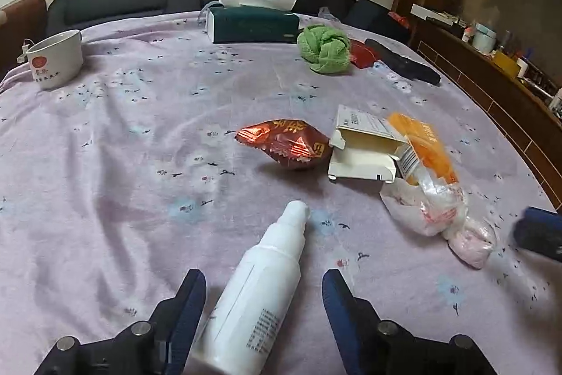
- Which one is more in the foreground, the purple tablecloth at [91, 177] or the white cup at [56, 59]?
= purple tablecloth
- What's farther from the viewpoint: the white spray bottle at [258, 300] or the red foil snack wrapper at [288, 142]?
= red foil snack wrapper
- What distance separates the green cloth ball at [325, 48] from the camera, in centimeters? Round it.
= 31
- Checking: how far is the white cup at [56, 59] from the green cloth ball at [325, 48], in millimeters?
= 360
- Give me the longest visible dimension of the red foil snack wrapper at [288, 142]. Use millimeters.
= 53
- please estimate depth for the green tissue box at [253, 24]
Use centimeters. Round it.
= 36
